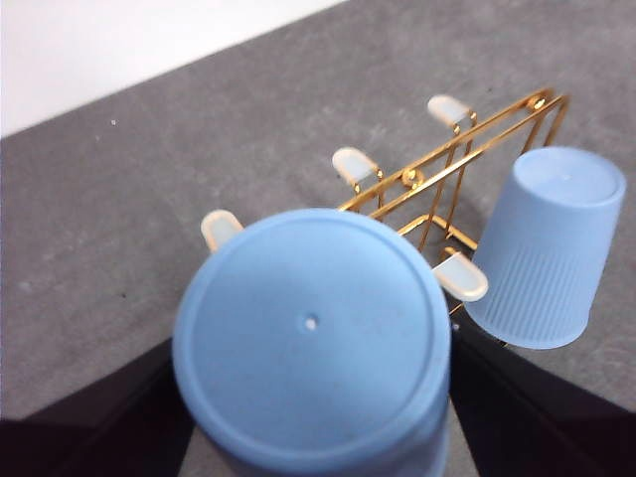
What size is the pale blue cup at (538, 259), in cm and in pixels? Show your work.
Actual size ≈ 12.9 cm
Opposite edges: (514, 344), (572, 148)
Apparent size = √((572 - 514)² + (344 - 148)²) = 204 px
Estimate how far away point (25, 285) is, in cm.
39.6
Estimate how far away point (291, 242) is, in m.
0.102
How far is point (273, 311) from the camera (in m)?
0.093
